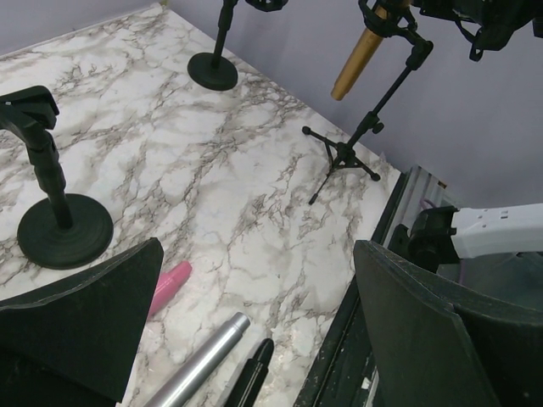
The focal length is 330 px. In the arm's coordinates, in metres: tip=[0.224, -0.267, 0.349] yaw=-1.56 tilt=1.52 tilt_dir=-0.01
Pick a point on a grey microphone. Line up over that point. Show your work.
Grey microphone: at (178, 390)
Spot straight below the gripper: (180, 372)
Error right in the picture ≈ 0.000 m
Error up in the picture ≈ -0.019 m
Picture right, in the arm's axes = (cos(yaw), sin(yaw)) = (cos(-1.56), sin(-1.56)) = (0.011, -1.000)
Picture up, in the arm's axes = (-sin(yaw), cos(yaw)) = (1.000, 0.011)
Move = error right × picture right + error up × picture up = 0.000 × (0.011, -1.000) + (-0.019) × (1.000, 0.011) = (-0.019, 0.000) m
New position = tip + move = (0.224, -0.267) + (-0.019, 0.000) = (0.205, -0.267) m
Distance to move = √((-0.019)² + 0.000²) = 0.019 m
Lined up before the move (within 0.02 m)? 0.019 < 0.02, so yes
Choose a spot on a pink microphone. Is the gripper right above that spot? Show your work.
Pink microphone: at (170, 281)
Spot straight below the gripper: (180, 372)
Error right in the picture ≈ -0.029 m
Error up in the picture ≈ 0.104 m
Picture right, in the arm's axes = (cos(yaw), sin(yaw)) = (cos(-1.56), sin(-1.56)) = (0.011, -1.000)
Picture up, in the arm's axes = (-sin(yaw), cos(yaw)) = (1.000, 0.011)
Move = error right × picture right + error up × picture up = -0.029 × (0.011, -1.000) + 0.104 × (1.000, 0.011) = (0.104, 0.030) m
New position = tip + move = (0.224, -0.267) + (0.104, 0.030) = (0.328, -0.237) m
Distance to move = √(0.104² + 0.030²) = 0.108 m
Lined up (within 0.02 m)? 0.108 ≥ 0.02, so no
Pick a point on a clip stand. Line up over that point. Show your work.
Clip stand: at (64, 231)
Spot straight below the gripper: (180, 372)
Error right in the picture ≈ -0.172 m
Error up in the picture ≈ 0.156 m
Picture right, in the arm's axes = (cos(yaw), sin(yaw)) = (cos(-1.56), sin(-1.56)) = (0.011, -1.000)
Picture up, in the arm's axes = (-sin(yaw), cos(yaw)) = (1.000, 0.011)
Move = error right × picture right + error up × picture up = -0.172 × (0.011, -1.000) + 0.156 × (1.000, 0.011) = (0.154, 0.174) m
New position = tip + move = (0.224, -0.267) + (0.154, 0.174) = (0.378, -0.093) m
Distance to move = √(0.154² + 0.174²) = 0.232 m
Lined up before the move (within 0.02 m)? 0.232 ≥ 0.02, so no
